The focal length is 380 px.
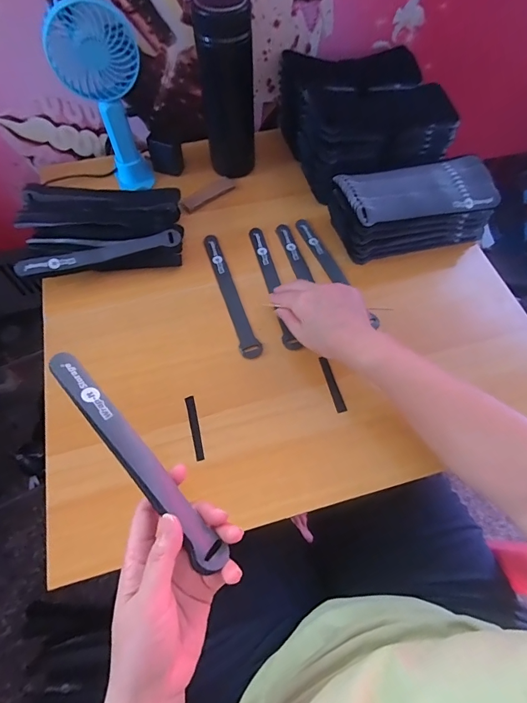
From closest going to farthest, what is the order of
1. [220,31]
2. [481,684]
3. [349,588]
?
[481,684] < [349,588] < [220,31]

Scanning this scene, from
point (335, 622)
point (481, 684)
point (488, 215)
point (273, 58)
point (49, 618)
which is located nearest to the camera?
point (481, 684)

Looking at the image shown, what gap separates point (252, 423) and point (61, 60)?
51.2 cm

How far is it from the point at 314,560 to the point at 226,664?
0.134 meters

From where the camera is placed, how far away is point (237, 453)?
409 millimetres

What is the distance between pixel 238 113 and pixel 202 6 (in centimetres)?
12.6

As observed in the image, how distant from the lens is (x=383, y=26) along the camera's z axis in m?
0.662

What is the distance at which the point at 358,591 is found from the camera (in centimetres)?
42.6

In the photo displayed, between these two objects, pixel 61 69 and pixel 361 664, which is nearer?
pixel 361 664

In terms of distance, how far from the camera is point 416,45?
1.404m

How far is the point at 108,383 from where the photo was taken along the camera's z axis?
1.395 feet

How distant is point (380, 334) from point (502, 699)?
27.4 cm

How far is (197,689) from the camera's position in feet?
1.194

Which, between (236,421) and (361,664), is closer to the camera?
(361,664)

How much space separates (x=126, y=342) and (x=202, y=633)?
30.6cm

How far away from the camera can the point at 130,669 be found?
0.794 feet

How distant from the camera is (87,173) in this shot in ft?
2.104

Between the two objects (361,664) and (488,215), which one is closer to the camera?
(361,664)

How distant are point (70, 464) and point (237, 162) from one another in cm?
49.4

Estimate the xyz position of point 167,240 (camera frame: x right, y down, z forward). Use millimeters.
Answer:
(-125, -145, 501)

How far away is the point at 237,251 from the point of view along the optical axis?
0.540 metres

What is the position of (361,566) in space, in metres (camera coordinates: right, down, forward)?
(0.112, 0.245, 0.436)

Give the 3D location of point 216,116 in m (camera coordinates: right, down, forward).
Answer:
(-0.069, -0.343, 0.559)
